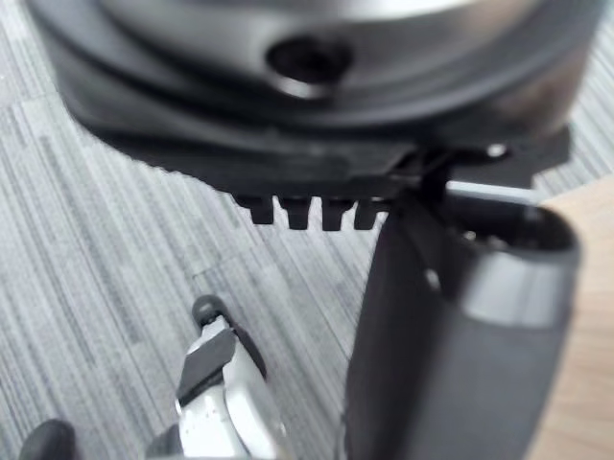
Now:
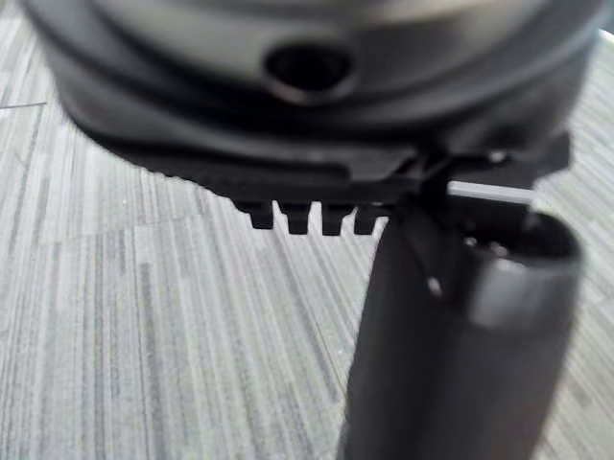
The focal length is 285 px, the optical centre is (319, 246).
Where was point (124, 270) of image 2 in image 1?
[24, 143]
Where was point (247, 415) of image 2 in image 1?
[167, 243]
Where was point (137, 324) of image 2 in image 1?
[52, 187]
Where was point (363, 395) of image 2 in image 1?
on the gripper
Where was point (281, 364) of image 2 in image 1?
[189, 207]
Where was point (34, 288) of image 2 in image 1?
out of view
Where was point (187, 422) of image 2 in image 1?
[119, 251]
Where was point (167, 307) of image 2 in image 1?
[75, 171]
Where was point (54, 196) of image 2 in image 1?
out of view
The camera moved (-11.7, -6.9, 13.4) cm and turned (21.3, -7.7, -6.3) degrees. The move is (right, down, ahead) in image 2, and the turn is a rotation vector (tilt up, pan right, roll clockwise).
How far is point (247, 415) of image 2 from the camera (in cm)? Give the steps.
Match in image 1: (167, 243)
Lens distortion: small
Corrected for the turn = (167, 243) rotated by (-21.3, 7.7, 6.3) degrees = (202, 335)
Shift in y = 335 - 415 = -80 px
Pixels from centre = 335 - 246 = 89 px
Depth = (focal length × move down - pixels from centre × move ahead) / shift = (285 × (-6.9) - 89 × 13.4) / (-80) = (-1966.5 - 1192.6) / (-80) = -3159.1 / (-80) = 39.5 cm
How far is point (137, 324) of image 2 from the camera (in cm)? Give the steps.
Match in image 1: (52, 187)
Lens distortion: small
Corrected for the turn = (52, 187) rotated by (-21.3, 7.7, 6.3) degrees = (122, 271)
Shift in y = 271 - 324 = -53 px
Pixels from centre = 271 - 246 = 25 px
Depth = (focal length × move down - pixels from centre × move ahead) / shift = (285 × (-6.9) - 25 × 13.4) / (-53) = (-1966.5 - 335) / (-53) = -2301.5 / (-53) = 43.4 cm
